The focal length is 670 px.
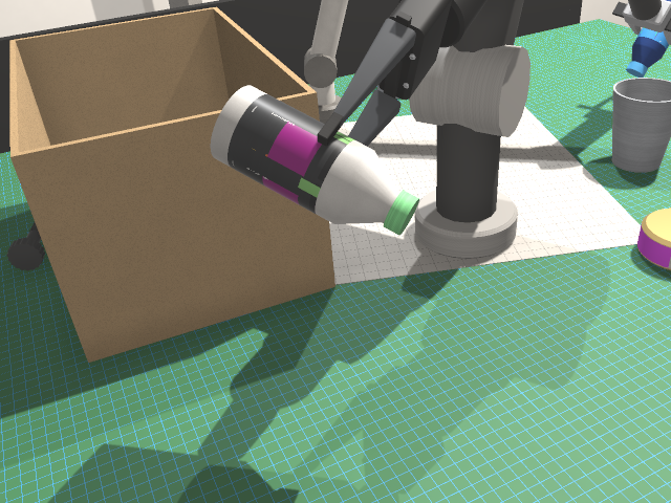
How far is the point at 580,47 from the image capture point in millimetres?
1345

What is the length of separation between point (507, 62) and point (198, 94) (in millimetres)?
476

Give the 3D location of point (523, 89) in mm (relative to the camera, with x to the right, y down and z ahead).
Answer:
(198, -170, 700)

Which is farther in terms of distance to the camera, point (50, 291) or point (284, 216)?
point (50, 291)

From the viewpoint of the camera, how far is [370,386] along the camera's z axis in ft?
1.980

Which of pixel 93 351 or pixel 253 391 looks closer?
pixel 253 391

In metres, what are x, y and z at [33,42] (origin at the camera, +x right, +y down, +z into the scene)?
(-0.374, -0.259, 0.843)

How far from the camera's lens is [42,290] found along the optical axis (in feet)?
2.527

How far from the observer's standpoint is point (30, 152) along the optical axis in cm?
54.3

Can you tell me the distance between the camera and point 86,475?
21.54 inches

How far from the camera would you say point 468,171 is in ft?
2.358

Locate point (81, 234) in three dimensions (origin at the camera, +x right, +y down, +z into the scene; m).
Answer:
(-0.221, -0.015, 0.593)

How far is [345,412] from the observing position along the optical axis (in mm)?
580

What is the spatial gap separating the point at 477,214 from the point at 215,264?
11.65 inches

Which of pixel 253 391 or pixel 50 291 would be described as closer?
pixel 253 391

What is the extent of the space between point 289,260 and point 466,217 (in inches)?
8.19

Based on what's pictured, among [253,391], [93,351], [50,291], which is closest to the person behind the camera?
[253,391]

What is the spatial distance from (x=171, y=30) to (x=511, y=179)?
49.6cm

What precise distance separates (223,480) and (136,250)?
0.730 feet

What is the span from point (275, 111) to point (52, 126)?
0.542m

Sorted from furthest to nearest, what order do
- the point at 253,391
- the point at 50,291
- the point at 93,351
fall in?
1. the point at 50,291
2. the point at 93,351
3. the point at 253,391

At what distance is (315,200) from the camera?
18.54 inches

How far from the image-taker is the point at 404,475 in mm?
521
